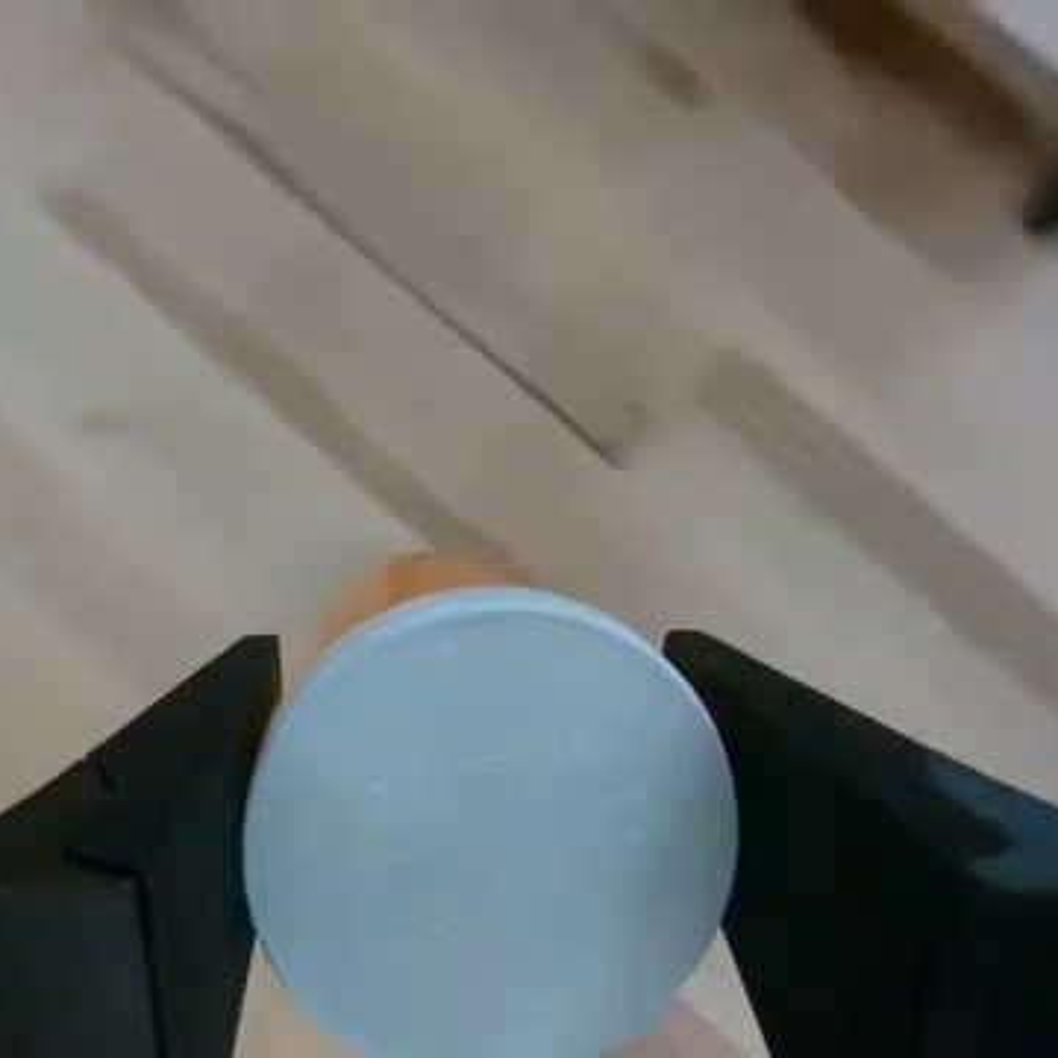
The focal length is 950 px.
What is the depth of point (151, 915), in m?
0.061
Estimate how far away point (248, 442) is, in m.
0.234
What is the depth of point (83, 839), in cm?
6.1
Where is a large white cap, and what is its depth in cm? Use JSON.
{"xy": [492, 836], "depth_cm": 7.9}
